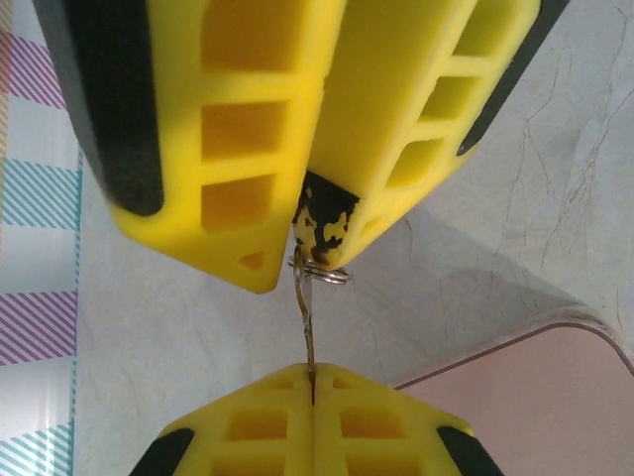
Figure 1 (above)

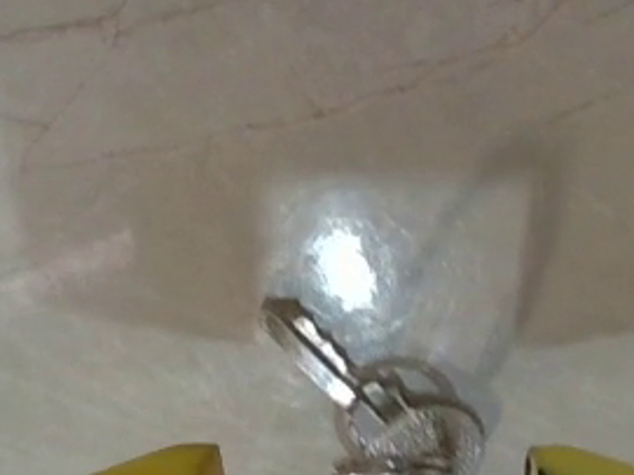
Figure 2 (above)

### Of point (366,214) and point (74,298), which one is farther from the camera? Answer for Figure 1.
Point (74,298).

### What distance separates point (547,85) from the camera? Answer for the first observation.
Roughly 21.3 centimeters.

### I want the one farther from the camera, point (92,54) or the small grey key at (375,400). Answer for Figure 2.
The small grey key at (375,400) is more distant.

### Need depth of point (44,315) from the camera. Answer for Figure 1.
Approximately 51.3 centimeters.

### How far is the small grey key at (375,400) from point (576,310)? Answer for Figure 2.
I get 2.6 centimeters.

